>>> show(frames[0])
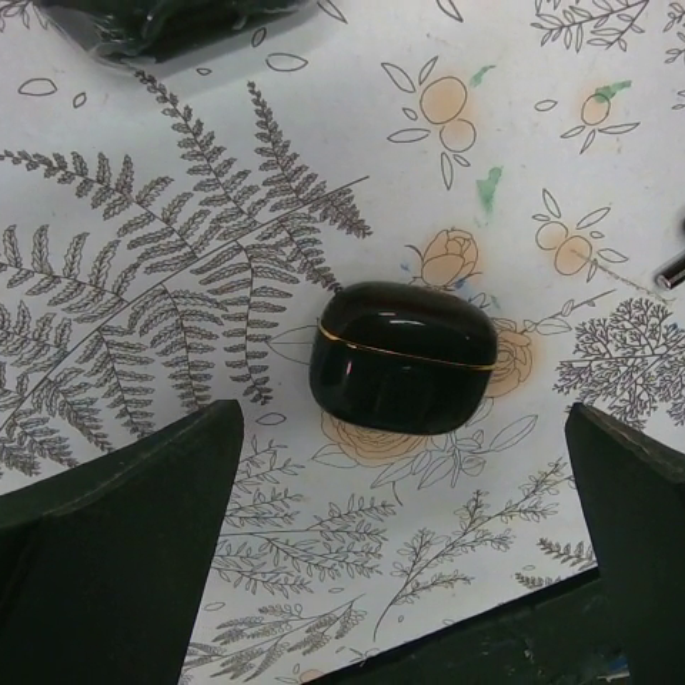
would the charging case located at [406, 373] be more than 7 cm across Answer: no
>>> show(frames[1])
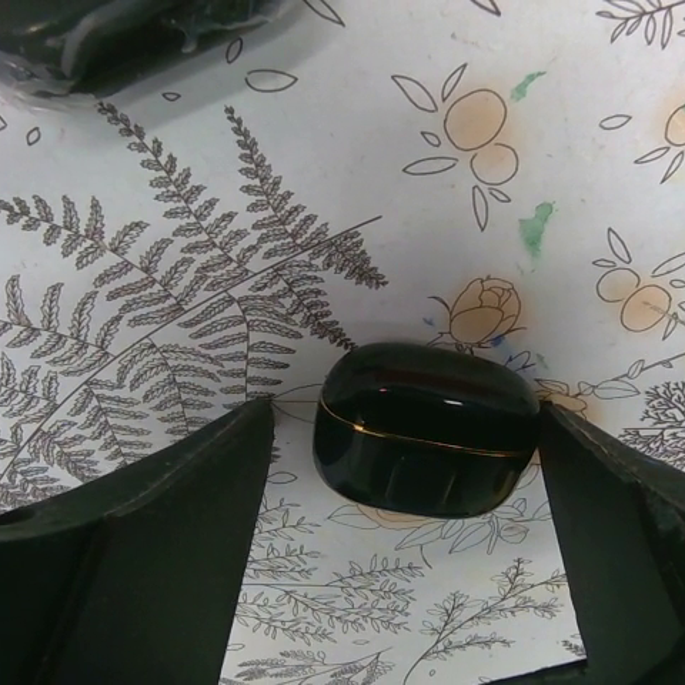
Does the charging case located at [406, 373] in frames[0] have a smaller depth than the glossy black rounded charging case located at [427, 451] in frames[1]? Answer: no
